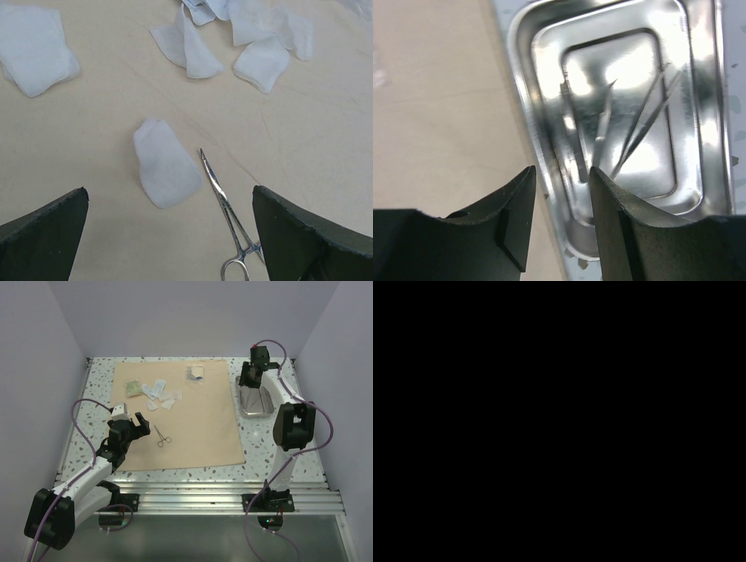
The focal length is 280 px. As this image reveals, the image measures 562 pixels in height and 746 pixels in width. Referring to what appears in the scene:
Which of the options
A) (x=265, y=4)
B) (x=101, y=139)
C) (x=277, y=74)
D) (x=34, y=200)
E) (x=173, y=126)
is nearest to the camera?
(x=34, y=200)

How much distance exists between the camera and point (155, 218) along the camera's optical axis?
22.5 centimetres

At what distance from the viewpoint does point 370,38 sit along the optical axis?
385 millimetres

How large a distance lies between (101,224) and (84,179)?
0.119 ft

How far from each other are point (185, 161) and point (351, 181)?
19.7 centimetres

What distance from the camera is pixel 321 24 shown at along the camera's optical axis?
0.357m

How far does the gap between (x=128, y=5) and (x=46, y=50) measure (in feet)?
0.303

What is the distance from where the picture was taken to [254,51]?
0.981 ft

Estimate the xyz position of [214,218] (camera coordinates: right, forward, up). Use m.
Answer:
(0.024, 0.242, -0.067)

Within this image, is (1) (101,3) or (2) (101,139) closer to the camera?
(2) (101,139)

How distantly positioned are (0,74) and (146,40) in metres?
0.125

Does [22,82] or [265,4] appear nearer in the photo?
[22,82]

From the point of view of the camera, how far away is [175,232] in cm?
22.7

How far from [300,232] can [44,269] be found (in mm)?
90

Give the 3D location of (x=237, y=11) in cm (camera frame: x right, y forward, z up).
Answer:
(5.3, 29.4, 13.3)

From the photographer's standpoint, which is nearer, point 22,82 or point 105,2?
point 22,82

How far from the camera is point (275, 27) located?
32.2 cm

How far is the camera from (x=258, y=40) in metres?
0.299

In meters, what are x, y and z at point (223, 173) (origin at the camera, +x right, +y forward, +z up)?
(0.033, 0.256, -0.030)

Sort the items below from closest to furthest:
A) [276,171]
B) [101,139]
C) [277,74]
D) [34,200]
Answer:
1. [34,200]
2. [101,139]
3. [276,171]
4. [277,74]

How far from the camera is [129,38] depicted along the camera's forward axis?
0.260 m

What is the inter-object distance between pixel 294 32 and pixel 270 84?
0.081m

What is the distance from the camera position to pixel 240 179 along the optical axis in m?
0.260
